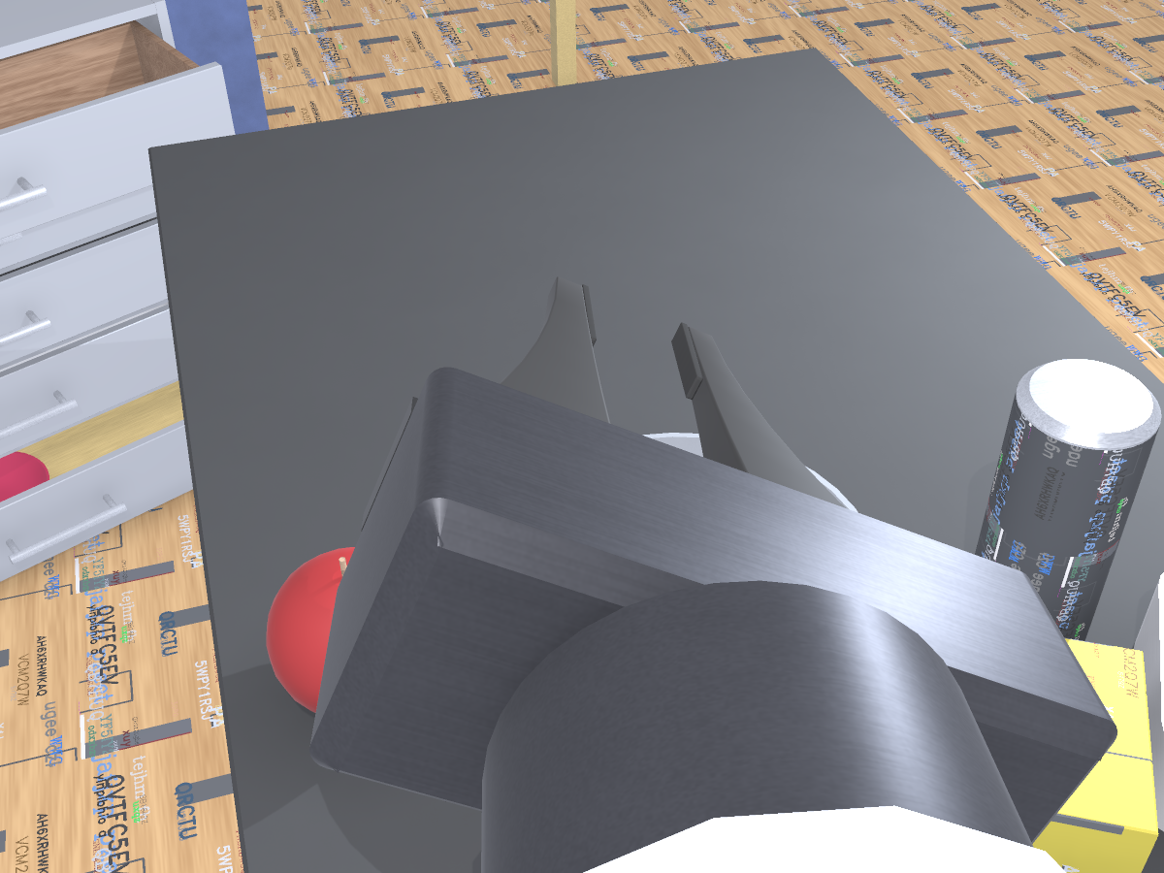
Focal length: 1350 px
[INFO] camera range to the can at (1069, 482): 50.7cm.
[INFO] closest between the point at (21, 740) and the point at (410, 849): The point at (410, 849).
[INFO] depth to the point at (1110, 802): 47.6cm.
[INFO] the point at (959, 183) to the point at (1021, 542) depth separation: 171.5cm.
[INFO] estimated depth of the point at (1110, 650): 52.9cm.
